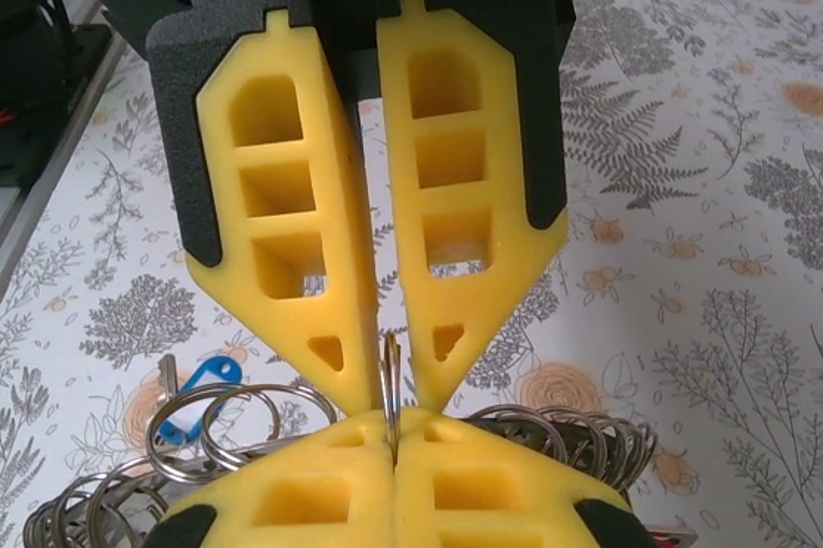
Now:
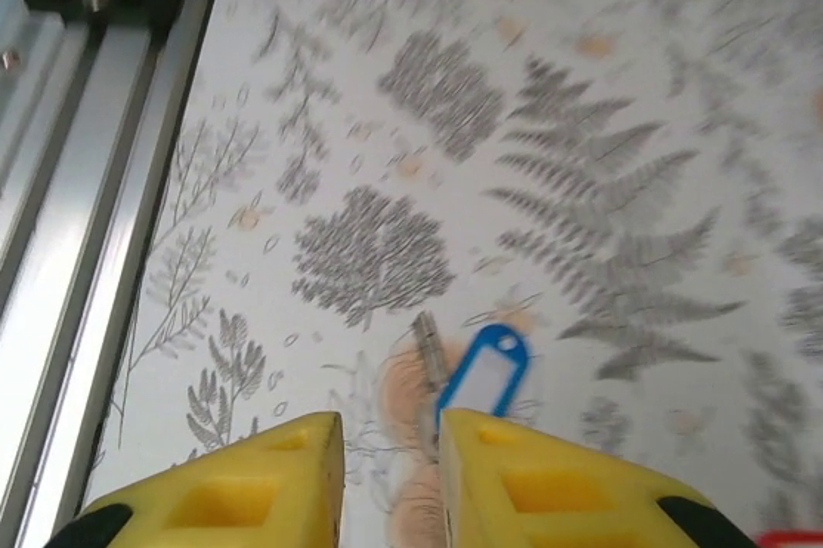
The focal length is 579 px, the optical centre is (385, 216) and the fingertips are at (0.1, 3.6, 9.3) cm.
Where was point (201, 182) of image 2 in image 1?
[31, 282]
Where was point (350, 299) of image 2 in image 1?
[119, 350]
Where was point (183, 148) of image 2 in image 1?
[24, 261]
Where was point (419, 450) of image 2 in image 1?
[144, 449]
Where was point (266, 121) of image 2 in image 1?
[86, 238]
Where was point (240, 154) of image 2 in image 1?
[63, 261]
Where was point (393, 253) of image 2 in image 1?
[156, 316]
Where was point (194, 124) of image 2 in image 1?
[35, 245]
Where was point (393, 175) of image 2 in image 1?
[169, 264]
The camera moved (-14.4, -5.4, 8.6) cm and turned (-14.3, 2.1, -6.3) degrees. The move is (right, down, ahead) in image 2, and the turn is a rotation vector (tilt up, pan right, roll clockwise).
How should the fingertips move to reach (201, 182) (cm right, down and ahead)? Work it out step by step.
In image 1: (31, 282)
Lens distortion: small
Corrected for the turn = (31, 282) rotated by (14.3, -2.1, 6.3) degrees = (0, 95)
Shift in x = 0 - 201 = -201 px
Pixels from centre = 0 - 385 = -385 px
Depth = (focal length · move right - pixels from centre · move ahead) / shift = (579 · (-14.4) - (-385) · 8.6) / (-201) = (-8337.6 - (-3311)) / (-201) = -5026.6 / (-201) = 25.0 cm
Right of the camera = (x - centre x) · depth / focal length = (201 - 385) · 25.0 / 579 = -7.9 cm
Down from the camera = (y - centre y) · depth / focal length = (182 - 216) · 25.0 / 579 = -1.5 cm
Offset = (right, down, depth) - fingertips = (-7.9, -1.5, 25.0) - (0.1, 3.6, 9.3) = (-8.0, -5.1, 15.7) cm
Would the fingertips close on that exact spot? no
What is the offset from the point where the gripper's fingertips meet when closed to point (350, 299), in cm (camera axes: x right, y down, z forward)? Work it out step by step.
In image 1: (119, 350)
Lens distortion: small
Corrected for the turn = (119, 350) rotated by (14.3, -2.1, 6.3) degrees = (93, 174)
Shift in x = 93 - 350 = -257 px
Pixels from centre = 93 - 385 = -292 px
Depth = (focal length · move right - pixels from centre · move ahead) / shift = (579 · (-14.4) - (-292) · 8.6) / (-257) = (-8337.6 - (-2511.2)) / (-257) = -5826.4 / (-257) = 22.7 cm
Right of the camera = (x - centre x) · depth / focal length = (350 - 385) · 22.7 / 579 = -1.4 cm
Down from the camera = (y - centre y) · depth / focal length = (299 - 216) · 22.7 / 579 = 3.3 cm
Offset = (right, down, depth) - fingertips = (-1.4, 3.3, 22.7) - (0.1, 3.6, 9.3) = (-1.5, -0.3, 13.4) cm
Would the fingertips close on that exact spot? no
